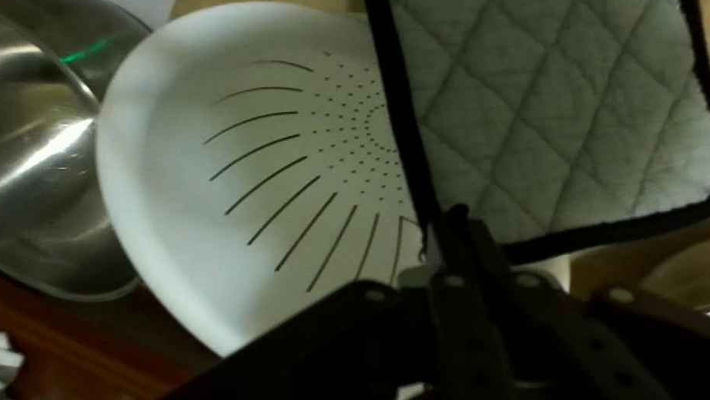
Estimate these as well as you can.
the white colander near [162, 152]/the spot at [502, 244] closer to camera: spot at [502, 244]
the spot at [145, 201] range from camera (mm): 342
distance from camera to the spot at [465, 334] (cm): 10.0
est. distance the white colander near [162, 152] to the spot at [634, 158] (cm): 25.7
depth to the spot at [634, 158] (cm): 20.6
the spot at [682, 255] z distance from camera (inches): 13.6
